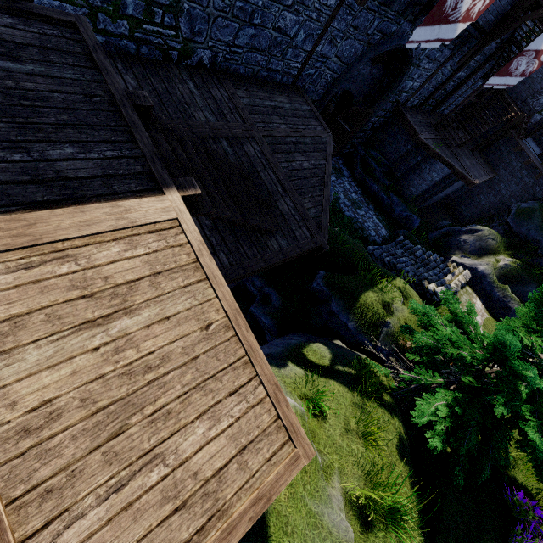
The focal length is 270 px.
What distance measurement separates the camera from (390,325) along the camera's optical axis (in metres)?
7.87

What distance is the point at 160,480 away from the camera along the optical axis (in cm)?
207

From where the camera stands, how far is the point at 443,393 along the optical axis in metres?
5.52

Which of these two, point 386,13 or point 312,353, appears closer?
point 312,353

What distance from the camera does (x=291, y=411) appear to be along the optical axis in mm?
2764

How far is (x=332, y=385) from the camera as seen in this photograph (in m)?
5.73

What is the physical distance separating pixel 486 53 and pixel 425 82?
4.53 meters

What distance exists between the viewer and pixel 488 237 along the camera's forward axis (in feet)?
58.1

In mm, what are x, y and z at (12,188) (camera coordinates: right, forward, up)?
(-2260, 2367, 721)

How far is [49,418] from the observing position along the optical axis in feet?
6.23

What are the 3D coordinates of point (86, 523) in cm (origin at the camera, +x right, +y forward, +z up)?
(-122, 178, -166)

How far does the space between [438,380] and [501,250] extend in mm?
16292

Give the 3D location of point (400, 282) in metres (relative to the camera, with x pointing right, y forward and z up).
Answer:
(4.61, 9.73, -0.38)

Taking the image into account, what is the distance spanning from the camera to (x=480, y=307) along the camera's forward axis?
43.7 ft

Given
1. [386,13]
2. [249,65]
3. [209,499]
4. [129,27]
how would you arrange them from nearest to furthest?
[209,499]
[129,27]
[249,65]
[386,13]

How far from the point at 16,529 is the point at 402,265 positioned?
14.1m

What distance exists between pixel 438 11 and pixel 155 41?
721 cm

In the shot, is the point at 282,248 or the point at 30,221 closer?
the point at 30,221

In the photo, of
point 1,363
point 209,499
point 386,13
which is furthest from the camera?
point 386,13

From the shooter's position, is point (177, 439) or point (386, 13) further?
point (386, 13)

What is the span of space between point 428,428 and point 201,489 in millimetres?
6178

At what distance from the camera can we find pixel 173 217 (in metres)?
3.01

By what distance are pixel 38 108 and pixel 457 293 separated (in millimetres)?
15422
